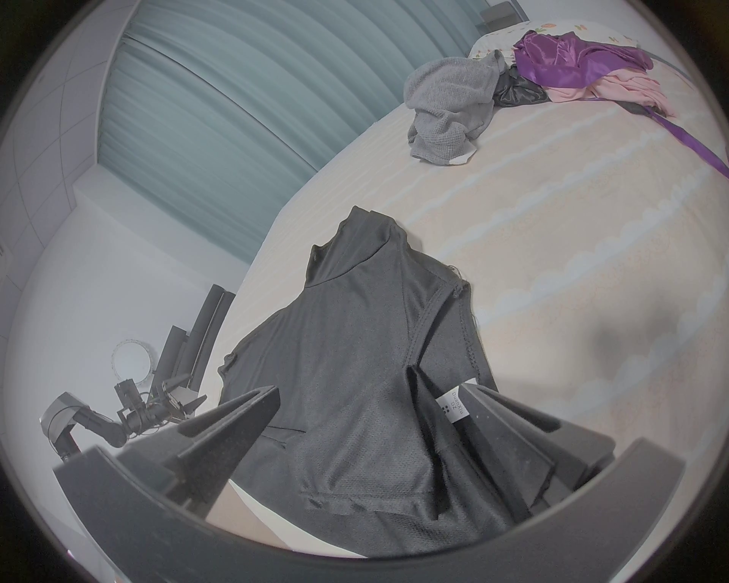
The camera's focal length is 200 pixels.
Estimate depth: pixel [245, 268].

233 centimetres or so.

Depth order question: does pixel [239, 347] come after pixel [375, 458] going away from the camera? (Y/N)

Y

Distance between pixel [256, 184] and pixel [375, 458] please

About 195 centimetres apart.

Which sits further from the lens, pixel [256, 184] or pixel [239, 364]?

Pixel [256, 184] lies farther out.

